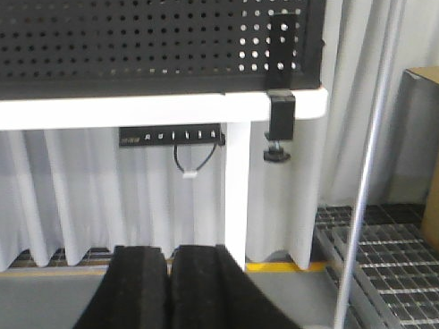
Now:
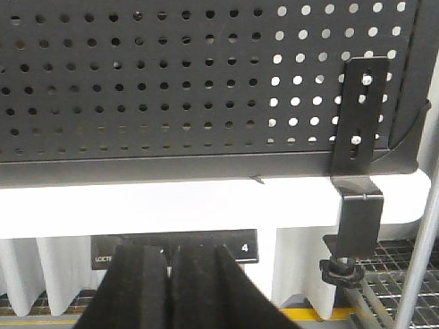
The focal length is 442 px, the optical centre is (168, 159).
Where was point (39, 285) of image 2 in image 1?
[58, 241]
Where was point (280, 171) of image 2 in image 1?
[235, 88]
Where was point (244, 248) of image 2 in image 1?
[212, 134]
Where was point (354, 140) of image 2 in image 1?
[279, 66]
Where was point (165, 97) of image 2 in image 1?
[163, 38]
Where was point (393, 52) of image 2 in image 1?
[299, 10]
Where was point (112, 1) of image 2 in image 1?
out of view
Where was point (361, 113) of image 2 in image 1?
[282, 48]
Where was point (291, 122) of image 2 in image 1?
[240, 55]
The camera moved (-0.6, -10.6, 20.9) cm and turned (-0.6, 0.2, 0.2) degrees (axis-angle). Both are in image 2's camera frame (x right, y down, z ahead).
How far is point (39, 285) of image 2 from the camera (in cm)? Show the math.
Same point in image 1: (58, 241)
Lens distortion: small
Without the rotation = (58, 241) rotated by (0.6, -0.2, -0.2) degrees = (57, 237)
Parallax in y = 237 − 285 = -48 px
Pixels from centre = 237 − 159 = 78 px
Depth = (focal length × move down − pixels from centre × move ahead) / parallax = (442 × (-10.6) − 78 × 20.9) / (-48) = (-4685.2 − 1630.2) / (-48) = -6315.4 / (-48) = 131.6 cm
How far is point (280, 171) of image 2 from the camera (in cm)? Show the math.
Same point in image 1: (235, 88)
Lens distortion: small
Without the rotation = (235, 88) rotated by (0.6, -0.2, -0.2) degrees = (233, 83)
Parallax in y = 83 − 171 = -88 px
Pixels from centre = 83 − 159 = -76 px
Depth = (focal length × move down − pixels from centre × move ahead) / parallax = (442 × (-10.6) − (-76) × 20.9) / (-88) = (-4685.2 − (-1588.4)) / (-88) = -3096.8 / (-88) = 35.2 cm
